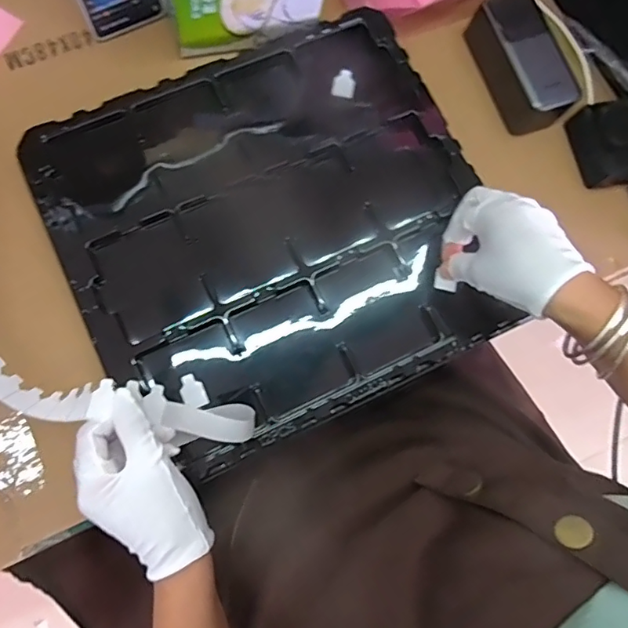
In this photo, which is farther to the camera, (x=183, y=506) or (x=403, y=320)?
(x=403, y=320)

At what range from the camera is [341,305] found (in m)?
0.471

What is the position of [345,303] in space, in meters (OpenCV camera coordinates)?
(0.027, -0.010, 0.471)

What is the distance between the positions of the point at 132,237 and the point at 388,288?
0.232 metres

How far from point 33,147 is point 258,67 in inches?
8.59

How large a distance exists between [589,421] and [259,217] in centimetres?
48.9

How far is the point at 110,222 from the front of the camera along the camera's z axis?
0.443 m

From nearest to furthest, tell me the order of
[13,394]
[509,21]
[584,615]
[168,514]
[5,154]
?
[584,615] < [168,514] < [13,394] < [5,154] < [509,21]

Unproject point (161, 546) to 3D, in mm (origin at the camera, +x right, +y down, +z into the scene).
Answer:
(-101, 153, 342)

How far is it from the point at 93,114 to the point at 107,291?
0.525 ft

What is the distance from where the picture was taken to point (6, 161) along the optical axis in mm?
462

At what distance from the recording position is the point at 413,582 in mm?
300

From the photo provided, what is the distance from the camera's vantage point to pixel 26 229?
45.3 centimetres

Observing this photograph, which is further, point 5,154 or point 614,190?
point 614,190

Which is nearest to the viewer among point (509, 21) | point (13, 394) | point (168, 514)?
point (168, 514)

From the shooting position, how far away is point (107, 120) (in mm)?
446

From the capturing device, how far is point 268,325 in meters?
0.458

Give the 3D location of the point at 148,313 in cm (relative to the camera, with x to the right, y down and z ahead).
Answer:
(-14.8, -0.1, 45.4)

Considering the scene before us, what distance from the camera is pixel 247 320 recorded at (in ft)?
1.480

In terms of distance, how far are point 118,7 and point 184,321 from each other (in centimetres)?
32.0

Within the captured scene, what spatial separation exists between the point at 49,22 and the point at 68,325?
311 mm

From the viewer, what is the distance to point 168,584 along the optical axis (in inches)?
13.86
